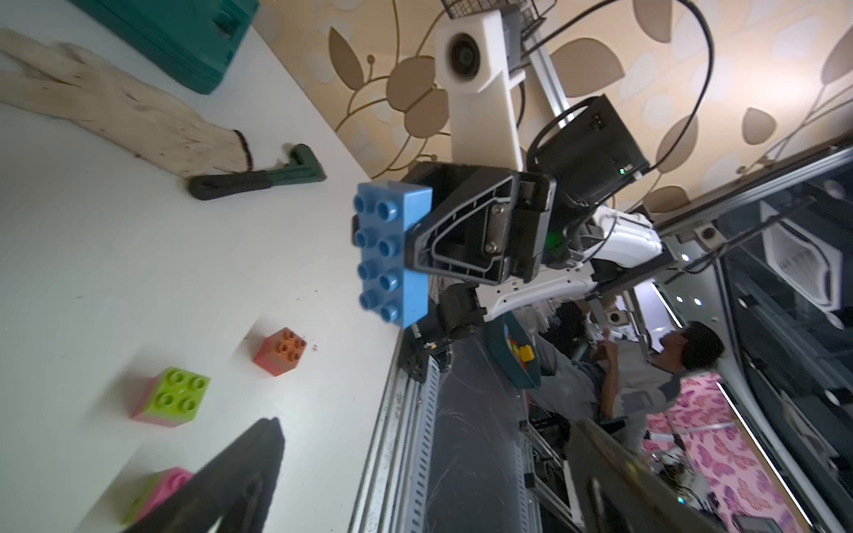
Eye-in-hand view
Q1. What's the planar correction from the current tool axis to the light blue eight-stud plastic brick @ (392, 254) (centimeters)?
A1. left: 1.5; up: 2.8

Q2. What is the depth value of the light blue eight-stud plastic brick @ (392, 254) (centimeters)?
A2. 14.3

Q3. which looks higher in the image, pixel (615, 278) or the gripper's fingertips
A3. pixel (615, 278)

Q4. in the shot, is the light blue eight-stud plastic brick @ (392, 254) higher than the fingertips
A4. yes

